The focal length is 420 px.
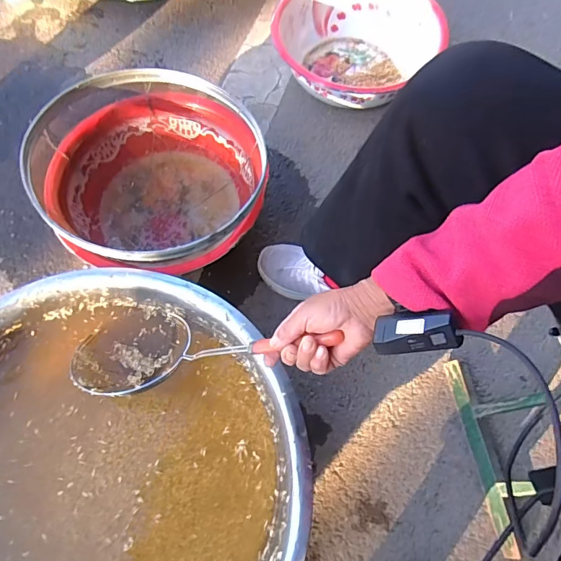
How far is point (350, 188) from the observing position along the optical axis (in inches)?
21.24

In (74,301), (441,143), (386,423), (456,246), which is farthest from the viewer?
(386,423)

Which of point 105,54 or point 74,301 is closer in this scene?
point 74,301

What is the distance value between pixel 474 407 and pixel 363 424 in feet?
0.59

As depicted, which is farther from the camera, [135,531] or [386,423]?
[386,423]

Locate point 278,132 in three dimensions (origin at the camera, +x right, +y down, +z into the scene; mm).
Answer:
(-5, -318, 918)

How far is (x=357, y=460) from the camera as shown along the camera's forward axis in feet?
2.21

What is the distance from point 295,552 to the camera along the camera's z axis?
479 mm

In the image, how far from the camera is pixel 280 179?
886mm

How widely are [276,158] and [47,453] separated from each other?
2.236 ft

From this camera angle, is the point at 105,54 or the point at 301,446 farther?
the point at 105,54

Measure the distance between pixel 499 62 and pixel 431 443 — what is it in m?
0.56

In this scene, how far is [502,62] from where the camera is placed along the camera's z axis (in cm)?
38.3

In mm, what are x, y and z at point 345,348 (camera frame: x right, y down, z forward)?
(68, 72, 434)

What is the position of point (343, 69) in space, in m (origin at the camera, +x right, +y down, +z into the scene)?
(0.144, -0.484, 0.995)

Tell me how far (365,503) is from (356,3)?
103.7 centimetres

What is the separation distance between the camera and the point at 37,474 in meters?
0.55

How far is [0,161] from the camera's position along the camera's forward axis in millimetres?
871

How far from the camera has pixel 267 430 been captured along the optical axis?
1.960ft

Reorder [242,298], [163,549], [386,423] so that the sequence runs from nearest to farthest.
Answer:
[163,549], [386,423], [242,298]

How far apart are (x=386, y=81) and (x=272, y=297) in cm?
57.3

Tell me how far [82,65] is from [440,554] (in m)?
1.22

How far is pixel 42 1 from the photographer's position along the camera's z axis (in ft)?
3.43
